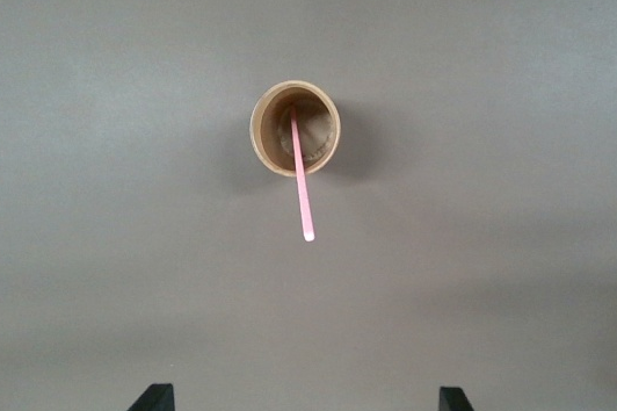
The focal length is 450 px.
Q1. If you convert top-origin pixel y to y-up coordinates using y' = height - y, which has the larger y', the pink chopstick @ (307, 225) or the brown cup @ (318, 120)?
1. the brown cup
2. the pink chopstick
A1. 1.

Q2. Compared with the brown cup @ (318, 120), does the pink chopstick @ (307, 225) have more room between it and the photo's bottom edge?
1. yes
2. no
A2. 2.

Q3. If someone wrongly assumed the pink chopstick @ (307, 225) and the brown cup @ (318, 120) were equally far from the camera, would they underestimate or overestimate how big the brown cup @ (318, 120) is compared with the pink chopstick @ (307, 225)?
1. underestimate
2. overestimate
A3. 1.

